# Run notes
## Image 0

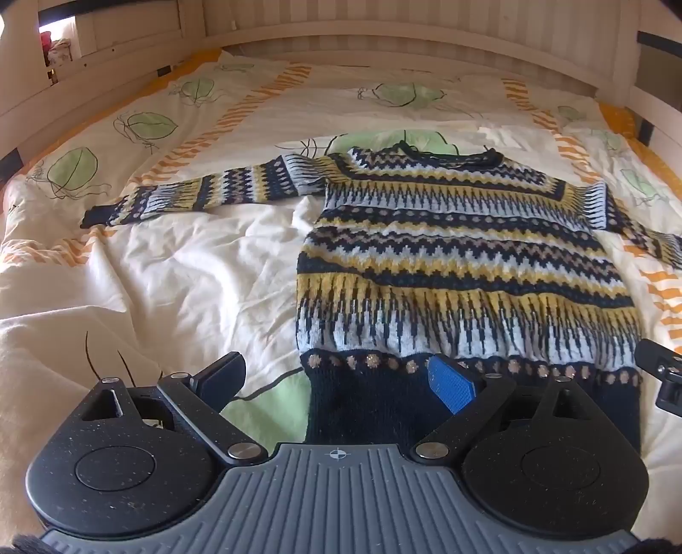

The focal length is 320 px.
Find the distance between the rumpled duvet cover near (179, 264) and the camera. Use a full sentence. The rumpled duvet cover near (179, 264) appears at a camera distance of 33.0 centimetres.
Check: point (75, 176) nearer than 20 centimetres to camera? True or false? false
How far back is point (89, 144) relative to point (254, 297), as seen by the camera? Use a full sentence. Depth-wise, point (89, 144) exceeds point (254, 297) by 20.5 centimetres.
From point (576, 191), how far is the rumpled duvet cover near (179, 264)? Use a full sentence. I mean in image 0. Point (576, 191) and the rumpled duvet cover near (179, 264) sit about 61.9 centimetres from each other.
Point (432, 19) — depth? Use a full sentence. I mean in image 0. From the lens, point (432, 19) is about 88.9 centimetres away.
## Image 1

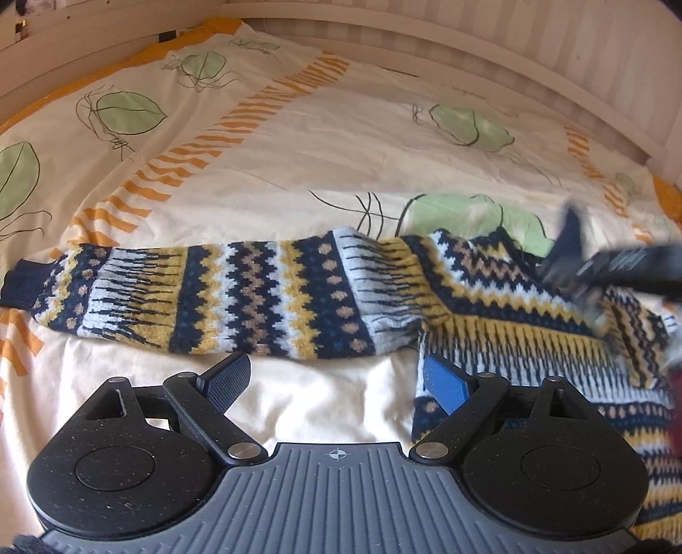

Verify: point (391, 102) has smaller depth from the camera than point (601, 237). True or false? false
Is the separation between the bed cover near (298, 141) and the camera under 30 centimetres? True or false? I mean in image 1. false
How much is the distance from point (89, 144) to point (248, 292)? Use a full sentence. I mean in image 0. The actual distance between point (89, 144) and point (248, 292) is close to 59.9 centimetres.
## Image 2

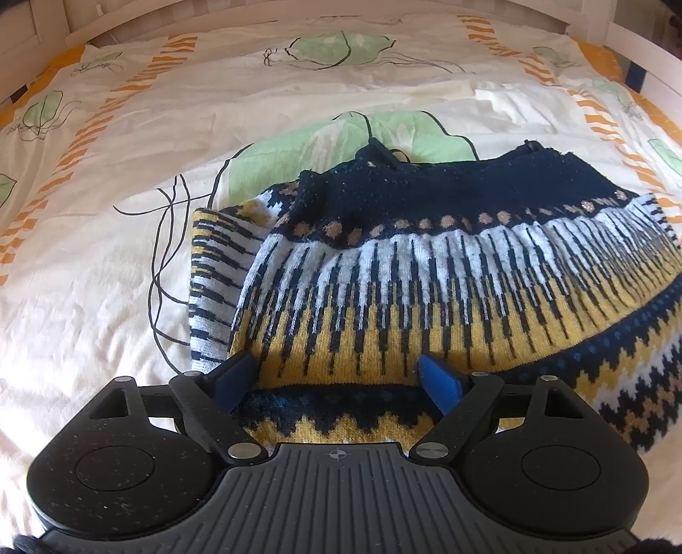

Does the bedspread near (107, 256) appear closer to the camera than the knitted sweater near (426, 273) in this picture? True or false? false
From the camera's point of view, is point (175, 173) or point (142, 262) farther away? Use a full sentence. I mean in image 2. Of point (142, 262) and point (175, 173), the more distant from the viewpoint is point (175, 173).
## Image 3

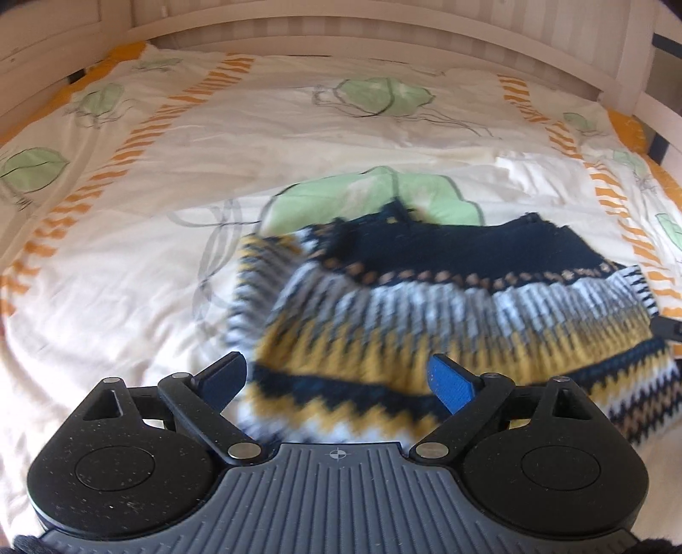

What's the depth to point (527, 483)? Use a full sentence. The distance from the camera to point (527, 483) is 4.5 centimetres.
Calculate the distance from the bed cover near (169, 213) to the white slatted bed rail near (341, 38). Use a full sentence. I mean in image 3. A string stretched from the bed cover near (169, 213) to the white slatted bed rail near (341, 38) would measure 87.9 centimetres.
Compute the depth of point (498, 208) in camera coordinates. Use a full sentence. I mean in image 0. Point (498, 208) has a depth from the camera of 38.0 centimetres.
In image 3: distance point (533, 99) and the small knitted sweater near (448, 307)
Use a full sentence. The estimated distance from the small knitted sweater near (448, 307) to point (533, 99) is 88.2 centimetres.
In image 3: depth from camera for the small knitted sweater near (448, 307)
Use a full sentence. The photo places the small knitted sweater near (448, 307) at a depth of 22.2 centimetres.
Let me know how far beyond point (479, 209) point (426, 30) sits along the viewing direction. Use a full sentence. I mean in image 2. Compared with point (479, 209), point (426, 30) is farther from the lens by 41.1 centimetres.
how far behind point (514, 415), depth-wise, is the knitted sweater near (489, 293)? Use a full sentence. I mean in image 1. The offset in depth of the knitted sweater near (489, 293) relative to point (514, 415) is 21.0 centimetres.
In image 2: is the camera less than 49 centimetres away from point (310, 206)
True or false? true
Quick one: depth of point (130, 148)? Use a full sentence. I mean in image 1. Seen from the camera, point (130, 148) lies at a depth of 39.5 centimetres.
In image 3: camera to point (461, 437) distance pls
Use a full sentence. In camera coordinates, point (461, 437) has a depth of 6.5 centimetres.
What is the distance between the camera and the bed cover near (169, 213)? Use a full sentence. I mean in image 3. The distance from the camera to the bed cover near (169, 213) is 31.0 centimetres.
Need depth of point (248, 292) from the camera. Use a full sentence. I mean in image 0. The distance between the lens and point (248, 292) is 29.0 centimetres.
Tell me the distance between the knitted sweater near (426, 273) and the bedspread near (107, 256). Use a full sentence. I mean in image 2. The segment joining the knitted sweater near (426, 273) and the bedspread near (107, 256) has a length of 23.4 centimetres.
